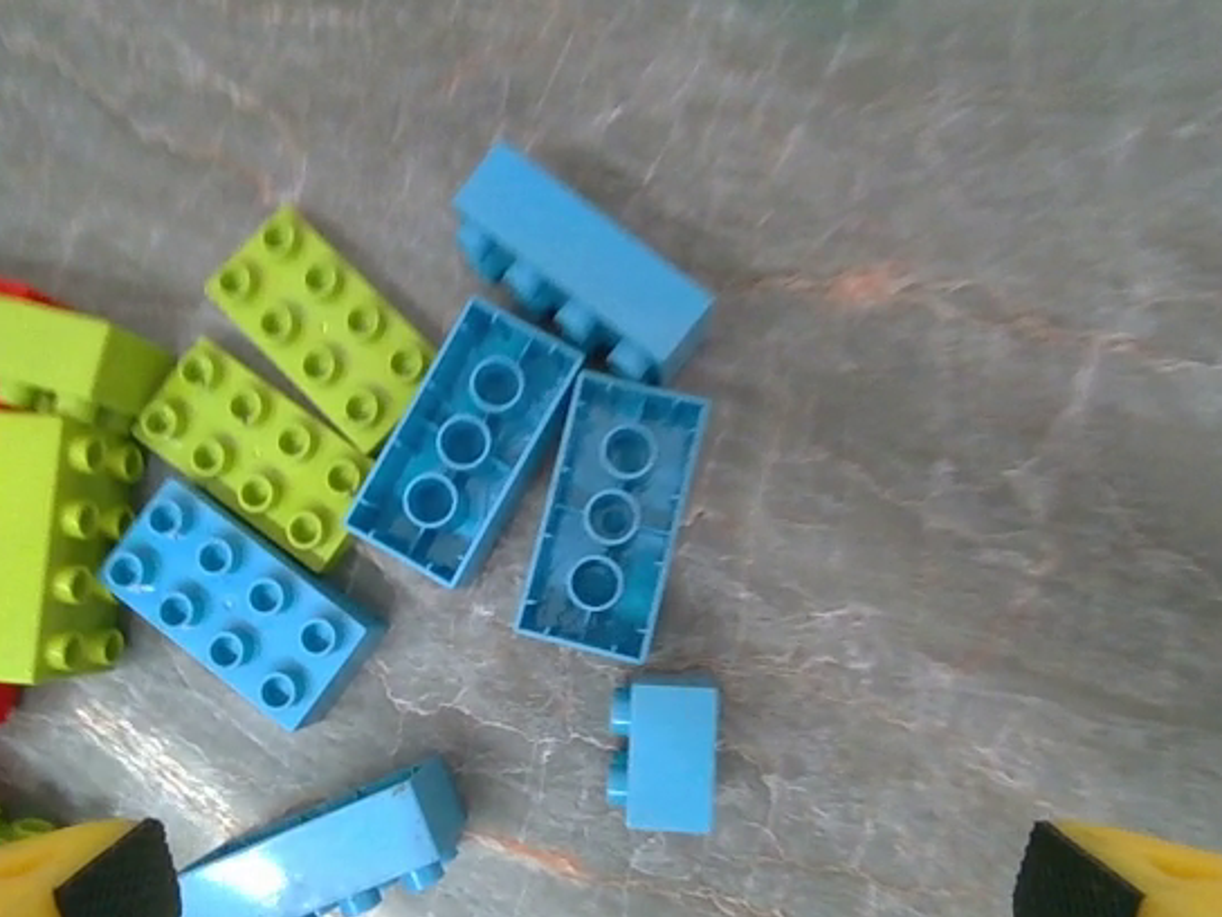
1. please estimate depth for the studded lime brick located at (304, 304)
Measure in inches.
roughly 9.0 inches
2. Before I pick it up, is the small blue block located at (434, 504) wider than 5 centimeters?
no
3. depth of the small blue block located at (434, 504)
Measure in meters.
roughly 0.215 meters
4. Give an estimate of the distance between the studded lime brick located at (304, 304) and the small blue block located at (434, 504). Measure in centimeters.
roughly 6.5 centimeters
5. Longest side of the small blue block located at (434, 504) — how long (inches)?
roughly 2.5 inches
